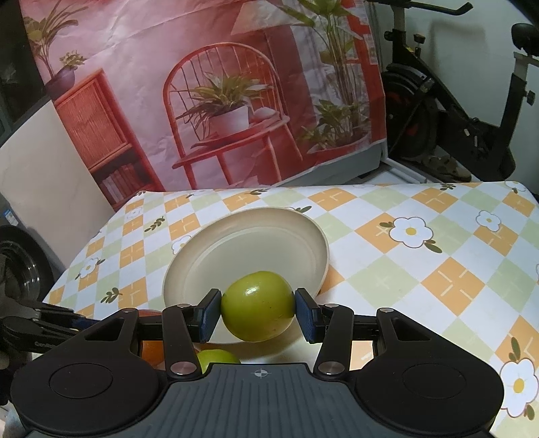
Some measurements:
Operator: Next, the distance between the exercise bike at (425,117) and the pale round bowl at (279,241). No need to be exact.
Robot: 104cm
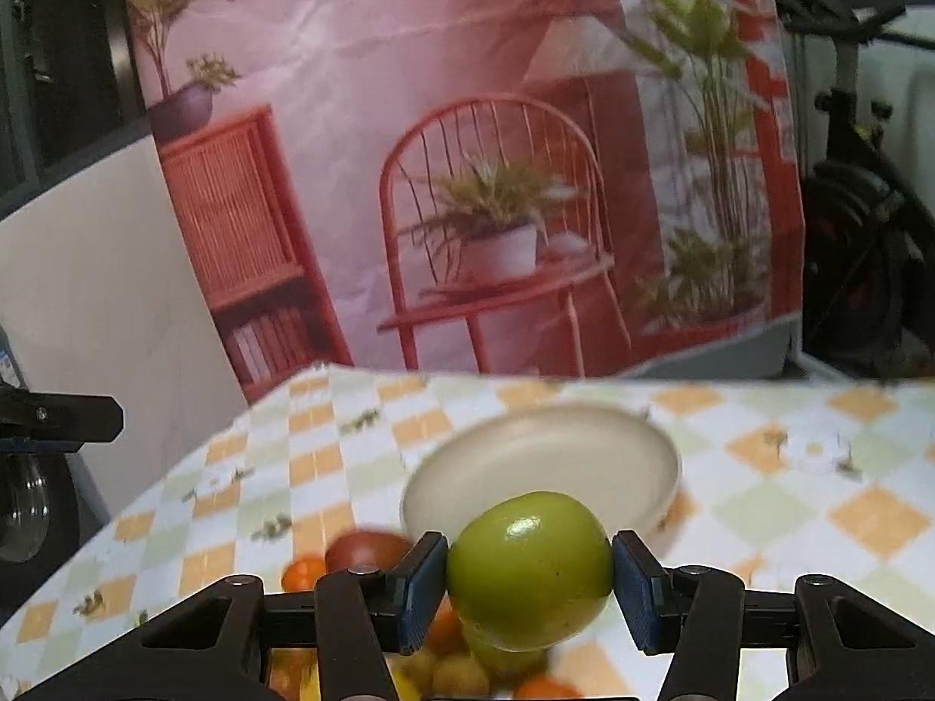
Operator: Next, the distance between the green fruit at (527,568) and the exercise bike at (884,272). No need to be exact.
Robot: 128cm
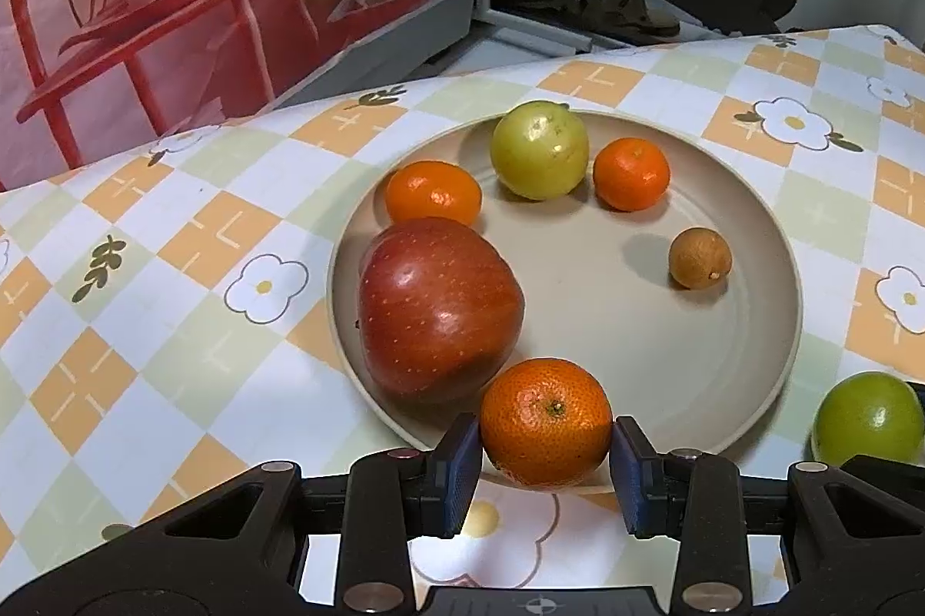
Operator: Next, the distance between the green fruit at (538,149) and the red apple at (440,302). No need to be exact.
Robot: 11cm
